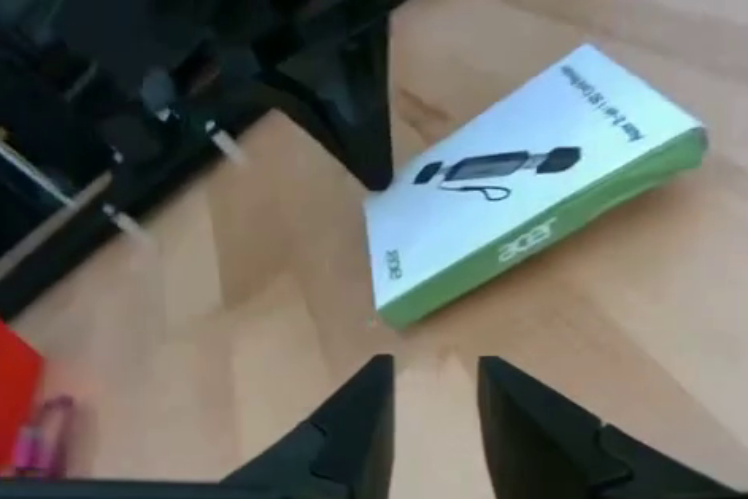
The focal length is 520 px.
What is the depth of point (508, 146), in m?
0.207
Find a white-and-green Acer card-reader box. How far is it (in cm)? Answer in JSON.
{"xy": [539, 183], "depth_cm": 18.6}
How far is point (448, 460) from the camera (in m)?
0.162
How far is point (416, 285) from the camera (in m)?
0.190
